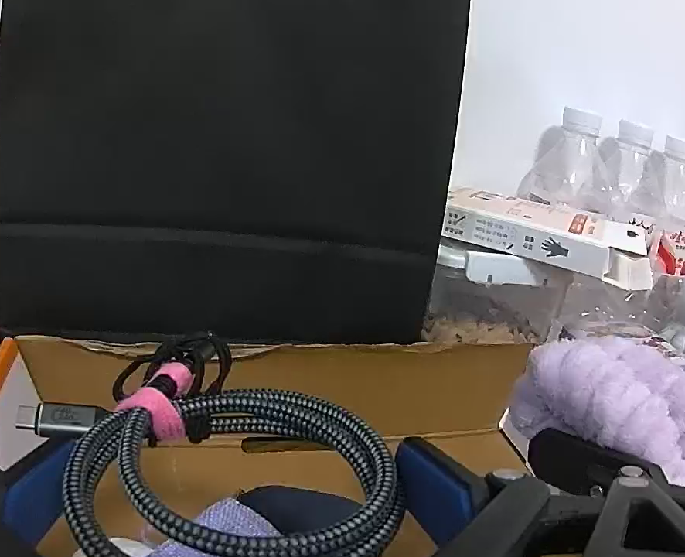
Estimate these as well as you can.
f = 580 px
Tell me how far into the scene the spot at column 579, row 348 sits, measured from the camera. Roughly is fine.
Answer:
19 cm, roughly.
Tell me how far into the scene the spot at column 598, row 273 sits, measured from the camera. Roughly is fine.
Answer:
33 cm, roughly.
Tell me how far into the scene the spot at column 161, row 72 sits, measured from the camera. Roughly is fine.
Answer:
28 cm, roughly.
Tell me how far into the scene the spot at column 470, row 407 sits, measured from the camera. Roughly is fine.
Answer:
38 cm, roughly.
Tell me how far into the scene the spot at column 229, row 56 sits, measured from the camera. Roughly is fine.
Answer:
28 cm, roughly.
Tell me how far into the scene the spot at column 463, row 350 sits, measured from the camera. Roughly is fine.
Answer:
36 cm, roughly.
